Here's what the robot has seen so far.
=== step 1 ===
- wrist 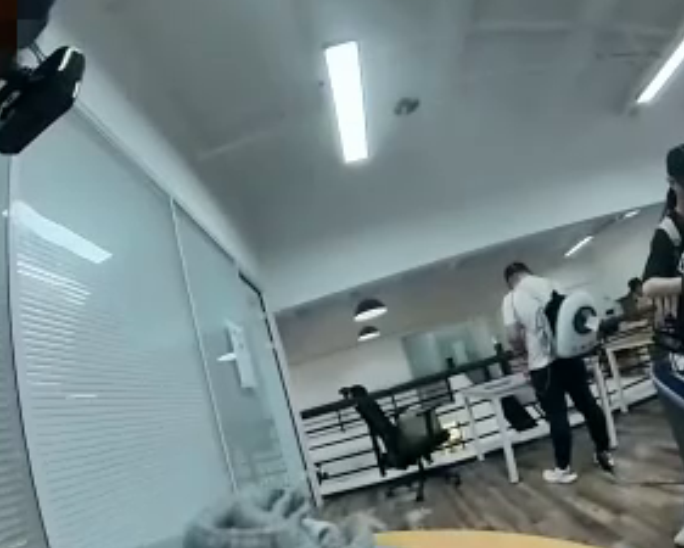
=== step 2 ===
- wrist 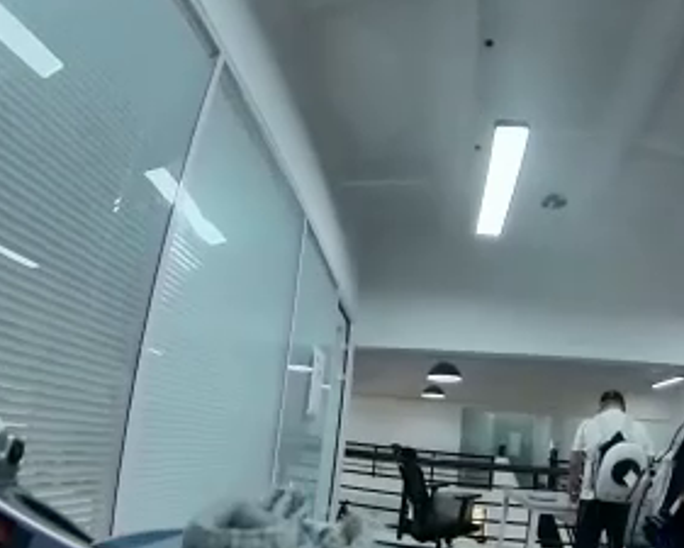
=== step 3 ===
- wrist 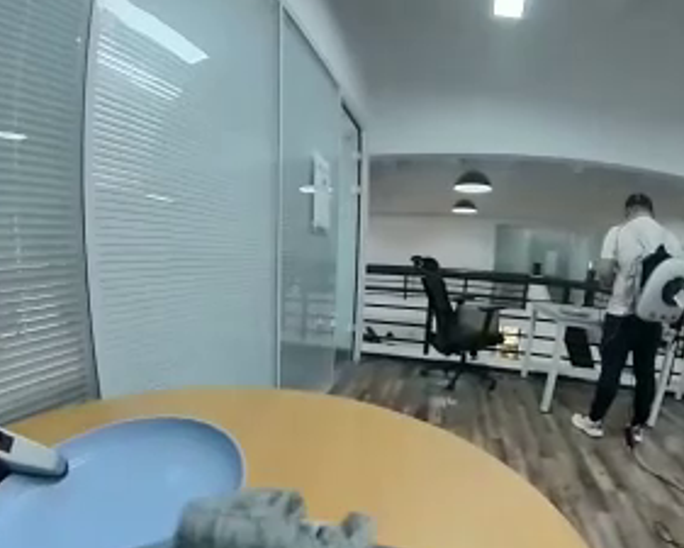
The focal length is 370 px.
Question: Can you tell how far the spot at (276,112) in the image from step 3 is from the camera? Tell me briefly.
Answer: Maybe 1.78 m.

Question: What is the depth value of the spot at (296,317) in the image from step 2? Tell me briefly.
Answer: About 2.05 m from the camera.

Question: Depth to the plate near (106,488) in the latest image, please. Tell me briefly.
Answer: It's 0.27 m away.

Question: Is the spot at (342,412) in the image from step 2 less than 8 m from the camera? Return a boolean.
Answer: true

